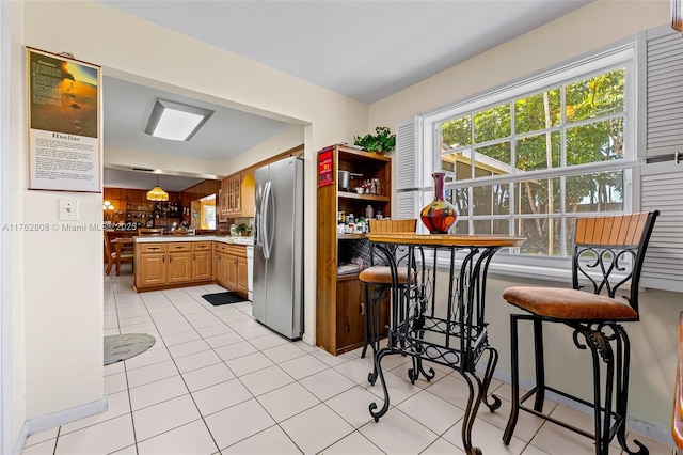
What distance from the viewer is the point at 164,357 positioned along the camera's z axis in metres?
2.61

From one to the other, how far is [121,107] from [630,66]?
468 centimetres

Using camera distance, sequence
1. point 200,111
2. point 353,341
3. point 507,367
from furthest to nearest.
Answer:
point 200,111, point 353,341, point 507,367

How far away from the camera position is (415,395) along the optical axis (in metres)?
2.05

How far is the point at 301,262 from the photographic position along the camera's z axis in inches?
120

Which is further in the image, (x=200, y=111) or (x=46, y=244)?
(x=200, y=111)

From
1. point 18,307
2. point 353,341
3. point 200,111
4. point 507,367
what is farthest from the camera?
point 200,111

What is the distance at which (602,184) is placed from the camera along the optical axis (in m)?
1.94

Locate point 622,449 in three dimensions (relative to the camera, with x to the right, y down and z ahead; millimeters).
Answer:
(1441, 1135, 1527)

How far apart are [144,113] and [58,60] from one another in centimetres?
216

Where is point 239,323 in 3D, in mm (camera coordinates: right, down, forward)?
(-1200, 1124, 3508)

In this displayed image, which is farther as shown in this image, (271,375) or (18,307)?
(271,375)

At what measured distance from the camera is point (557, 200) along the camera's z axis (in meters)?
2.13

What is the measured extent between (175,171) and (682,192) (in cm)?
644

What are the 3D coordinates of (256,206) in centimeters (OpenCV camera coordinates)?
(-99, -24, 347)

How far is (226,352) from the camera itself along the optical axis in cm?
270

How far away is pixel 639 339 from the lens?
1.70 m

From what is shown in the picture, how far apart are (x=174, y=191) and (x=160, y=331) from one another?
9.07m

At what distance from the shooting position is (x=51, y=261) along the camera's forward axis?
1718 mm

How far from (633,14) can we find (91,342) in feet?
12.4

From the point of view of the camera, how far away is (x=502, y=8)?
6.36 feet

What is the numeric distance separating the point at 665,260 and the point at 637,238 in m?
0.29

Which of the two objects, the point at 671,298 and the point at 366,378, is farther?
the point at 366,378
